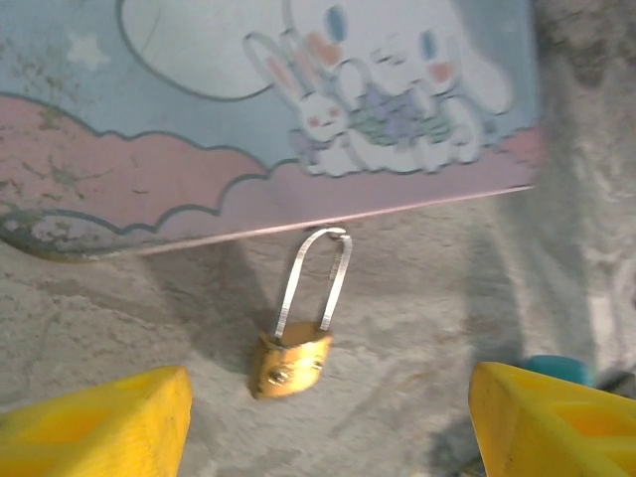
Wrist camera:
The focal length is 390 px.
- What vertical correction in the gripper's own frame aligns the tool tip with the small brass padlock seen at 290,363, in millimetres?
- Go 33 millimetres down.
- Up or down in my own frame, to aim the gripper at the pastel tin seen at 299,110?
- Move the gripper up.
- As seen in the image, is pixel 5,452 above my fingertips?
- No.
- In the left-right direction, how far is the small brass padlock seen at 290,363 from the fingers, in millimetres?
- 14 millimetres to the left, more or less.
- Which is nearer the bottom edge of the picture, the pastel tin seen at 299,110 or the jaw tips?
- The jaw tips are nearer the bottom of the picture than the pastel tin seen at 299,110.
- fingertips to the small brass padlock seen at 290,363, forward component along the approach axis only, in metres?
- That'd be 0.042 metres.
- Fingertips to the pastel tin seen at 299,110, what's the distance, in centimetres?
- Distance is 6.4 centimetres.
